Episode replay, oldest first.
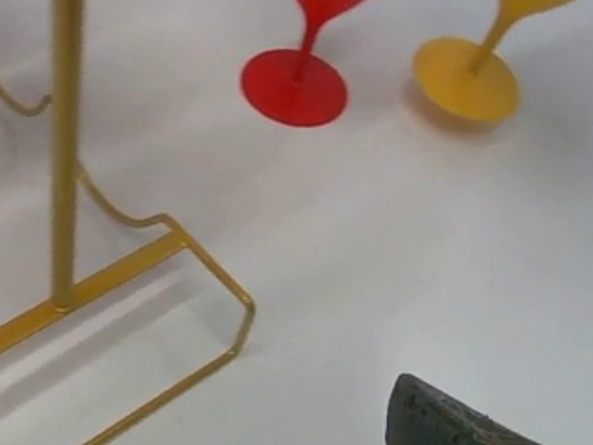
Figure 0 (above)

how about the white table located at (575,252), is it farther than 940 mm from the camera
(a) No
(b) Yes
(a) No
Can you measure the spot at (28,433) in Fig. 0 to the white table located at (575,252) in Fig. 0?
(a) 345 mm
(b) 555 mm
(a) 345 mm
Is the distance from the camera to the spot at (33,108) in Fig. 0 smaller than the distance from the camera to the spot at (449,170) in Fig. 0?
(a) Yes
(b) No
(a) Yes
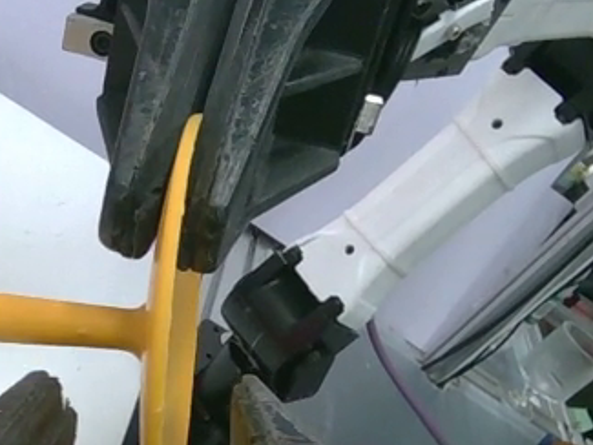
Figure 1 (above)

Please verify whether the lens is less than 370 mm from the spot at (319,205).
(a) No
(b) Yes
(a) No
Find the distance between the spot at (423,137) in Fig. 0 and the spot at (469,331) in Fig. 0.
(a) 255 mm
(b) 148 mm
(b) 148 mm
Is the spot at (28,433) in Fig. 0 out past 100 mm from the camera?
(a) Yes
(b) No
(a) Yes
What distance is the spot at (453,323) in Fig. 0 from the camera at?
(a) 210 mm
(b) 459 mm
(b) 459 mm
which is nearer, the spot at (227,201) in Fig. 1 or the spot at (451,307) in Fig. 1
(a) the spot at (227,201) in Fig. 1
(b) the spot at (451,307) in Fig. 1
(a) the spot at (227,201) in Fig. 1
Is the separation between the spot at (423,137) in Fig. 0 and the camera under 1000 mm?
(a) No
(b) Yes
(b) Yes
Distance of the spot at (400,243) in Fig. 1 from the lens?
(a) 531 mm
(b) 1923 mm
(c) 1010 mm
(a) 531 mm
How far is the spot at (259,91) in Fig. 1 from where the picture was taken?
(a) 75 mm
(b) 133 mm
(b) 133 mm
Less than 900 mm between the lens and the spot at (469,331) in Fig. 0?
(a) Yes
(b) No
(a) Yes
